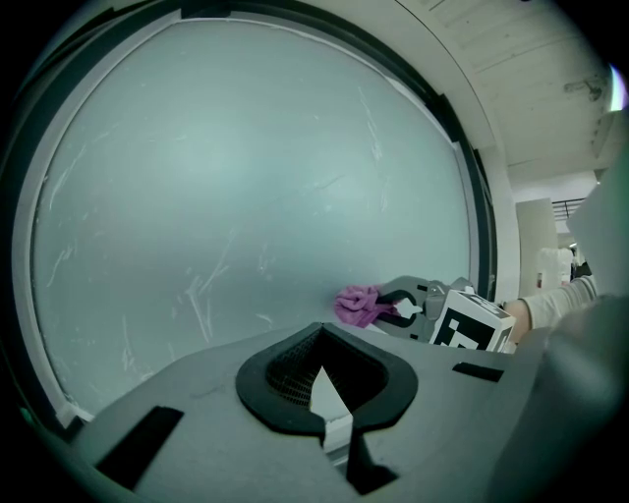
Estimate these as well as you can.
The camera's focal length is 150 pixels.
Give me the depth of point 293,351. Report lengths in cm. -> Around 7.2 cm.
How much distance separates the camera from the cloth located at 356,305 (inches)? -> Around 8.4 in.
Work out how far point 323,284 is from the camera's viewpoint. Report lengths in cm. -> Around 23.3 cm.
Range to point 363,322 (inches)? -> Around 8.2 in.
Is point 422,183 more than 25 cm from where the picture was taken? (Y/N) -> Y.
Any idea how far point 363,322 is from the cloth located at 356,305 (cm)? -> Around 3.0 cm.
